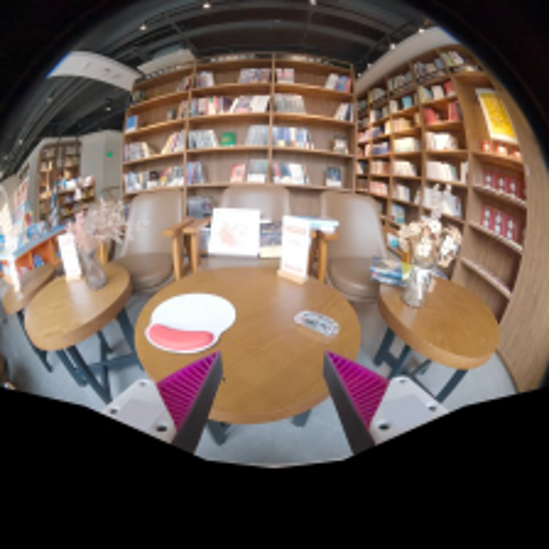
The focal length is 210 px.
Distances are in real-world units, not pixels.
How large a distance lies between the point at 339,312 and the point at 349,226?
910 mm

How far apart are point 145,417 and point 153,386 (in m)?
0.028

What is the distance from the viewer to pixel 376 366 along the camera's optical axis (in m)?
1.016

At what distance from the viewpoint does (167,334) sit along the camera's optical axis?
0.437 m

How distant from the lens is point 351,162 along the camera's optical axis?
1984 mm

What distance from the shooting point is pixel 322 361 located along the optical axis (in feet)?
1.385

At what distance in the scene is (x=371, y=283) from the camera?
0.989m

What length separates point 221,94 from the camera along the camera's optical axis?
1630 mm

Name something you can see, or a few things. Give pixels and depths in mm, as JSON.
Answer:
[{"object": "round wooden table", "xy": [258, 356], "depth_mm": 430}]

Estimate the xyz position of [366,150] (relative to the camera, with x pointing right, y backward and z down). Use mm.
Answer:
(1797, -3417, -2410)

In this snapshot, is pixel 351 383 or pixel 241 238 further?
pixel 241 238

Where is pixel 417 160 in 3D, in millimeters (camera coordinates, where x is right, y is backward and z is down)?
(2002, -2162, -1582)

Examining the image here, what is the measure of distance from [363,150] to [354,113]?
2321mm

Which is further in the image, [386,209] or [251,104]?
[386,209]

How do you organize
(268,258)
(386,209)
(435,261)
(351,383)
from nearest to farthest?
(351,383), (435,261), (268,258), (386,209)

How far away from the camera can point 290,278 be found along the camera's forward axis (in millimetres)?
769

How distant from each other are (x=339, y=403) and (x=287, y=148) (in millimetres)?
2206

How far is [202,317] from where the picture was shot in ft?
1.755
